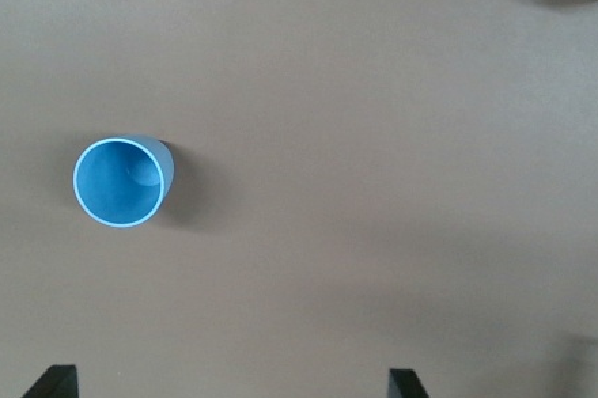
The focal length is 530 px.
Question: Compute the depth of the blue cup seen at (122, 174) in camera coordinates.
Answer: 534 mm.

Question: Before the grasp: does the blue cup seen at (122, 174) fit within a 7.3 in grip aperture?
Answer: Yes.

